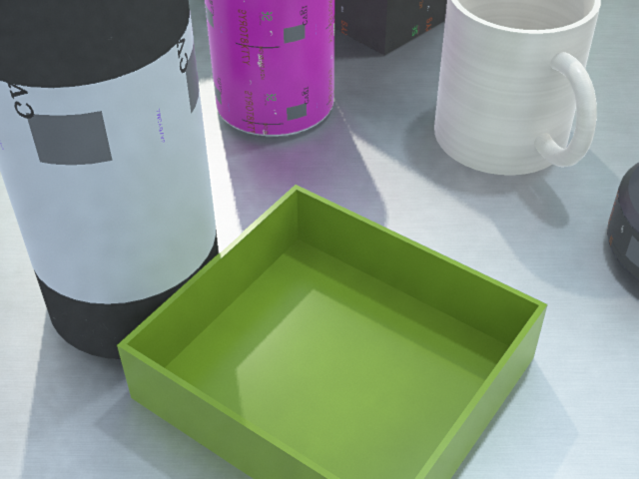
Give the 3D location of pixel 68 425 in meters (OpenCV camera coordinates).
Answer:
(-0.112, 0.083, 0.401)

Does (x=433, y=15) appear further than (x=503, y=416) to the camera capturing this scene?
Yes

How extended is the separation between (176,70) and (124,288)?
0.10m

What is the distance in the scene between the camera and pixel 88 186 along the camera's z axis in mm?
350

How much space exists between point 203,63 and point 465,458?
0.33 meters

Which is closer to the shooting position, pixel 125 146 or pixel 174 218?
pixel 125 146

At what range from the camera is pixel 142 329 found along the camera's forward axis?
39.0cm

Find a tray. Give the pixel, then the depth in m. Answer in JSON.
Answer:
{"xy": [332, 349], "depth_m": 0.426}

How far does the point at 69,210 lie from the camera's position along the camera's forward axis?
0.36 m

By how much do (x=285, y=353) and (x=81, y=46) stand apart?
0.18 meters

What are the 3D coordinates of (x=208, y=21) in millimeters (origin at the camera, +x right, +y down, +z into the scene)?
(-63, -124, 513)

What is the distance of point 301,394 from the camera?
1.338 ft

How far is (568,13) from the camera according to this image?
511 mm

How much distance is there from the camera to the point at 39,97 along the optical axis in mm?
320

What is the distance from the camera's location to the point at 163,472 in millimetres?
384

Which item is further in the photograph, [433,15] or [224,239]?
[433,15]

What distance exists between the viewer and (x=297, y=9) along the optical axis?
1.588 ft

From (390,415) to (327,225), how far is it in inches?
4.17
